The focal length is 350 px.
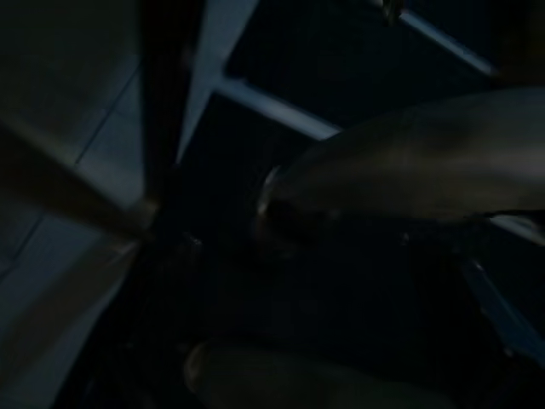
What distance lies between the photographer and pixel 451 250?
91 millimetres

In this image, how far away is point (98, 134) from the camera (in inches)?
26.17

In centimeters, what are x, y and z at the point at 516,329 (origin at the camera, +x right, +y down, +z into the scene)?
(4.7, 2.5, 6.9)

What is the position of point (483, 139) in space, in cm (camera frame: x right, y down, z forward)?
(8.2, -2.5, 13.8)

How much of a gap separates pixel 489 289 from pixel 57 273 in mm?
684

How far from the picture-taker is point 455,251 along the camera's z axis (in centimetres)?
9.0

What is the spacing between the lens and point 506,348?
0.07 meters

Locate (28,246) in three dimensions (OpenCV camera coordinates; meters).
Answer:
(-0.436, 0.076, 0.599)

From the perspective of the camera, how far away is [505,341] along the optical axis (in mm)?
67

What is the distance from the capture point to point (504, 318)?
7.1 centimetres

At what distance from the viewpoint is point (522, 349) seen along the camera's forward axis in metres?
0.07

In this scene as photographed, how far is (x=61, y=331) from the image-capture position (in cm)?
57.4

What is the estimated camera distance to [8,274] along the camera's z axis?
1.888 ft
